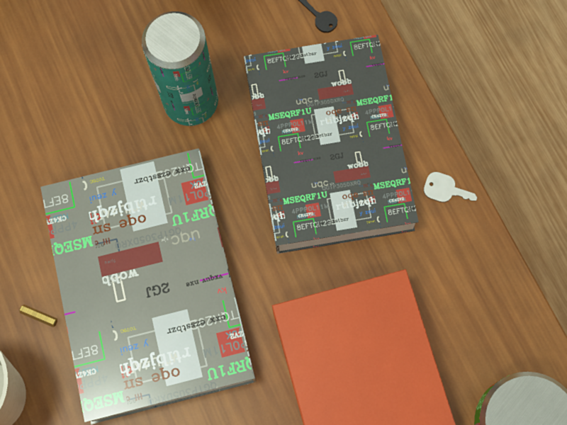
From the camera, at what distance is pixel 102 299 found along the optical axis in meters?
0.831

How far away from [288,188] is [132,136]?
0.164 meters

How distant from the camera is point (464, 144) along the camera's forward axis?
5.125ft

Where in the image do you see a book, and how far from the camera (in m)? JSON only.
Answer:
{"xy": [145, 287], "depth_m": 0.833}

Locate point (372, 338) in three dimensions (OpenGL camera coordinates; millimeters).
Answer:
(75, -107, -802)

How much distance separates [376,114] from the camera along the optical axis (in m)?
0.873

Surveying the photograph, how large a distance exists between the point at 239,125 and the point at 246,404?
0.861 feet

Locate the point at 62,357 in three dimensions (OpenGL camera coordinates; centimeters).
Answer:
(-19.7, -12.9, -84.4)

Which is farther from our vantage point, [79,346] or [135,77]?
[135,77]

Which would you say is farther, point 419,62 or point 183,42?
point 419,62

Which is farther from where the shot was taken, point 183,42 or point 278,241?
point 278,241

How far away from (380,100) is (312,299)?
200 mm

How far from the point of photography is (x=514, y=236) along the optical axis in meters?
1.516

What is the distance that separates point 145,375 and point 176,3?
372 millimetres

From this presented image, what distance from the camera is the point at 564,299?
4.871ft

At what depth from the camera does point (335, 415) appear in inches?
30.89

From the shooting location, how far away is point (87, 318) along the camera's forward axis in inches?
32.52

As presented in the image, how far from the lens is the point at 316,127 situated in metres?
0.870
